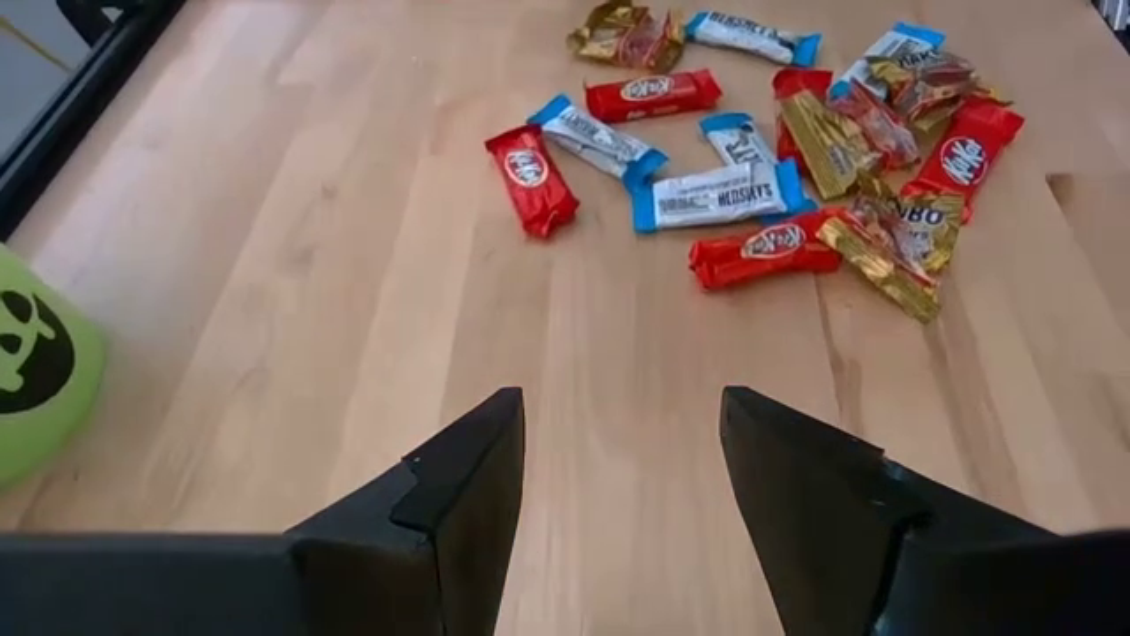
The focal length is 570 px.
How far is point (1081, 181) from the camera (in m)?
0.324
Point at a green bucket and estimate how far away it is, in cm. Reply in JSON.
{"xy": [53, 350], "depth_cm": 26.9}
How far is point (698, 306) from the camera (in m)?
0.298
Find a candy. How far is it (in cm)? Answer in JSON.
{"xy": [542, 200], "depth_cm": 32.6}
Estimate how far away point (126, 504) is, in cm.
26.1
